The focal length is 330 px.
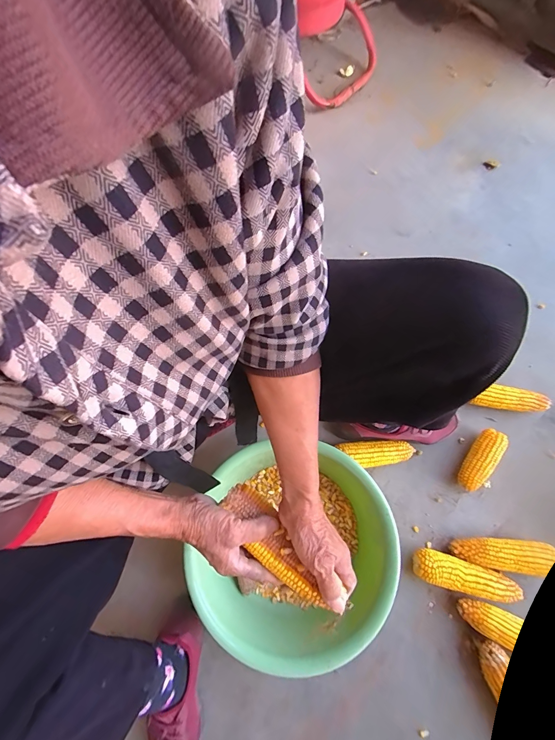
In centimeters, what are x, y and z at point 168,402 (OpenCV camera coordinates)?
(-6.9, 2.1, 20.8)

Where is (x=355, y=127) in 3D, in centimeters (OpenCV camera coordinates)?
(23.4, -73.1, 99.1)

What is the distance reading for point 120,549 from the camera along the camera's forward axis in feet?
1.306

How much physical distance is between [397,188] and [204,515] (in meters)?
0.970

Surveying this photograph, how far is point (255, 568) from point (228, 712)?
1.410ft

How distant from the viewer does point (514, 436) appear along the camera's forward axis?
708 mm

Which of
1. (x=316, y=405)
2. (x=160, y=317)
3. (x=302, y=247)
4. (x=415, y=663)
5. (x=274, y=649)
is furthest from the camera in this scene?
(x=415, y=663)

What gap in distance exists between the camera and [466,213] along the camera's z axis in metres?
0.875

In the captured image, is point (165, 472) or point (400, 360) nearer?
point (400, 360)

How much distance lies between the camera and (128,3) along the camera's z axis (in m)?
0.090

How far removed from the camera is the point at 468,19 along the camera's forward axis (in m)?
1.144

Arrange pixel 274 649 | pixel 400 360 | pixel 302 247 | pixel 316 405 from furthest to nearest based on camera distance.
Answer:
pixel 274 649 > pixel 316 405 > pixel 400 360 > pixel 302 247

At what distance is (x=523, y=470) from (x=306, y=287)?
2.351 feet

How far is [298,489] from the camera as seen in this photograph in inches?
14.21

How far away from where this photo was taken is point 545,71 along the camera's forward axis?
3.532 ft

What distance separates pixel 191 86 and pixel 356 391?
286mm

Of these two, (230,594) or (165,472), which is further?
(230,594)

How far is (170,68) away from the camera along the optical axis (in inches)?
4.00

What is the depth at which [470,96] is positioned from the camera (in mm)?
1047

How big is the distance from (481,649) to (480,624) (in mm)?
40

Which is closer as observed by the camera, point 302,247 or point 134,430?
point 134,430

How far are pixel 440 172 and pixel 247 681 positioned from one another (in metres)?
1.295

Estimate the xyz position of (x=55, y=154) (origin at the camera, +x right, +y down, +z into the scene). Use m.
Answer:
(-0.049, -0.048, 0.073)
